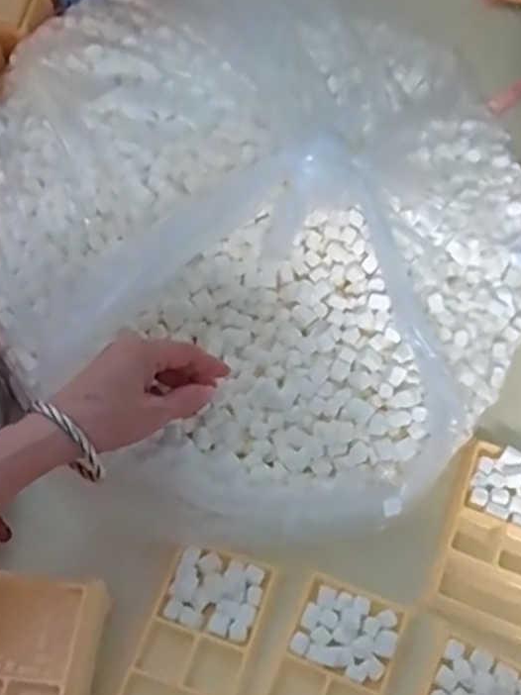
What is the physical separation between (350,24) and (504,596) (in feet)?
1.61

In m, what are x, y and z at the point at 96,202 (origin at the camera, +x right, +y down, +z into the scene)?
(-0.121, -0.106, 0.548)

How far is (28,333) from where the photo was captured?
51.6cm

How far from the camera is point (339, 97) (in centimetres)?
58.5

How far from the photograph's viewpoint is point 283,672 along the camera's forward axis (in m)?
0.46

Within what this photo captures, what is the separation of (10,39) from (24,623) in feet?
1.70

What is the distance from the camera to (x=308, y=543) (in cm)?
48.7

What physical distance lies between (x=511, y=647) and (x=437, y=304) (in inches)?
9.65

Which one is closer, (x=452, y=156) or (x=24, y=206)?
(x=24, y=206)

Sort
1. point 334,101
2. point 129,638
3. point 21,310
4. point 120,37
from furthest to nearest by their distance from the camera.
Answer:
point 120,37 → point 334,101 → point 21,310 → point 129,638

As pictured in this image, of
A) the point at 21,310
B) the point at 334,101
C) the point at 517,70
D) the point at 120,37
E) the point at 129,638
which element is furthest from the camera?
the point at 517,70

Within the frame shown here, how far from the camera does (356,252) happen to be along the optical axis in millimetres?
572

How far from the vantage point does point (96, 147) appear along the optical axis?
0.56 metres

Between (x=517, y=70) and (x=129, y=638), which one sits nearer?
(x=129, y=638)

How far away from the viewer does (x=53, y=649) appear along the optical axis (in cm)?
44.2

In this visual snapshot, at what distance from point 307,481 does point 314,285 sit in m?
0.15

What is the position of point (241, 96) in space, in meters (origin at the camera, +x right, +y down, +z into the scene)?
(-0.015, -0.190, 0.571)

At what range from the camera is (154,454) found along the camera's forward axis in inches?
19.19

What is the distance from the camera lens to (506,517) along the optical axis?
518mm

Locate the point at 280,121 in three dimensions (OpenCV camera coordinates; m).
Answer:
(0.015, -0.170, 0.566)

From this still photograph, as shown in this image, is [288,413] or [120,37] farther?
[120,37]

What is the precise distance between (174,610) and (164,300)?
221 mm

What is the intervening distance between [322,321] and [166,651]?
0.26 m
